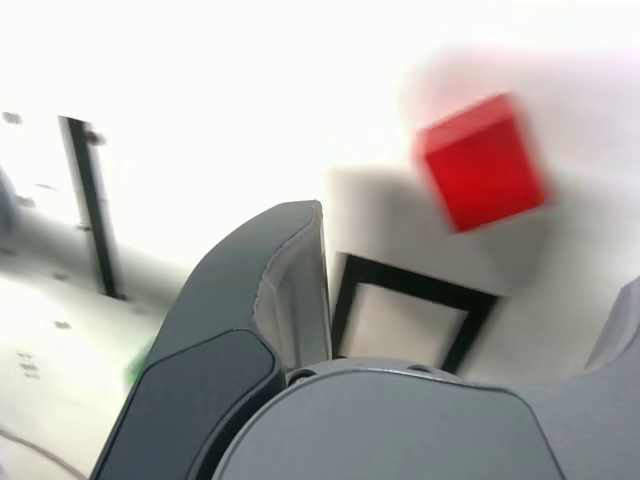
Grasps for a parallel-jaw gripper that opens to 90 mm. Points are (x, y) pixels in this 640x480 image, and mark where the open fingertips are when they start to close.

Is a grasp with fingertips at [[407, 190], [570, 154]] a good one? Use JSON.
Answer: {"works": true}

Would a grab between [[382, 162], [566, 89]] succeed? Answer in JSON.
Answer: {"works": true}

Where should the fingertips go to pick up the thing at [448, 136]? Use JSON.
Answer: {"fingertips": [[415, 183], [549, 126]]}

